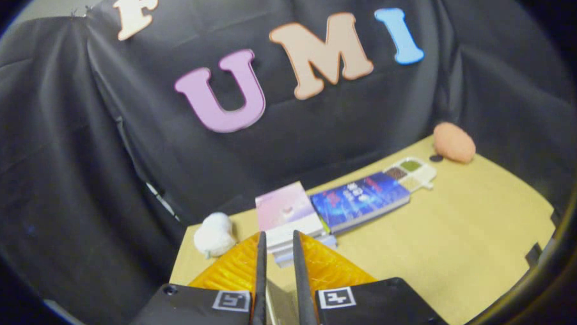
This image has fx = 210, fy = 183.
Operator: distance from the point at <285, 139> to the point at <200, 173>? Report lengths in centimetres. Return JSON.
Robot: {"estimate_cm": 40.2}
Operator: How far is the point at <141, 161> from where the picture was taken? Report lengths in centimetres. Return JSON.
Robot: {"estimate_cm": 75.0}
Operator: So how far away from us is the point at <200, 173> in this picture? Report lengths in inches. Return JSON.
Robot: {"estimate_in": 33.5}
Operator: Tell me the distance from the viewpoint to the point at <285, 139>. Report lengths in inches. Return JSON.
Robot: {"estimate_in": 33.3}
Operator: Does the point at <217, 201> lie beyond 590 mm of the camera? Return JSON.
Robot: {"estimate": true}
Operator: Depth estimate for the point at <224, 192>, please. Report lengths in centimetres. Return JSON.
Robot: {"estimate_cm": 90.8}
